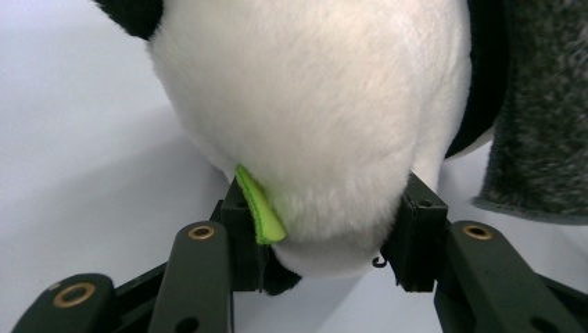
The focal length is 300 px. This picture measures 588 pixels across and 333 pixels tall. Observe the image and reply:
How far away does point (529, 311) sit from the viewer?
1.91 inches

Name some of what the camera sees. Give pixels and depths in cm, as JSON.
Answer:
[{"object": "small green tag", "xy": [257, 208], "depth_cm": 7.6}]

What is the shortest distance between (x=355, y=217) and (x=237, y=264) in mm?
33

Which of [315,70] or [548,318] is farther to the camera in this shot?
[315,70]

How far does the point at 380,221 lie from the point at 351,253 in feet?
0.041

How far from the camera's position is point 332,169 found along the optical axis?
7.4 centimetres

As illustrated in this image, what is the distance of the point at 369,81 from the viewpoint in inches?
2.78

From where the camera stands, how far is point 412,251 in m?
0.076

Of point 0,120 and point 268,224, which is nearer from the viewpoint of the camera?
point 268,224

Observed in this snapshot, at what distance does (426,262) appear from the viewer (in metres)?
0.077

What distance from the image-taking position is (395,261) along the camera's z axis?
83 millimetres

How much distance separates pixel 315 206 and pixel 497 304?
0.042m

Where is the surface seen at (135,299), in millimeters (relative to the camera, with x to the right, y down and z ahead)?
(-33, 28, 62)

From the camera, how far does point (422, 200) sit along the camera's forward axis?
76 mm

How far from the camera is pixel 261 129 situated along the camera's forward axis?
0.243 feet

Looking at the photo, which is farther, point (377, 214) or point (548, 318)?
point (377, 214)

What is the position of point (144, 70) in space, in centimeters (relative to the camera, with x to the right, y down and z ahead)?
(-8.4, -5.4, 16.9)
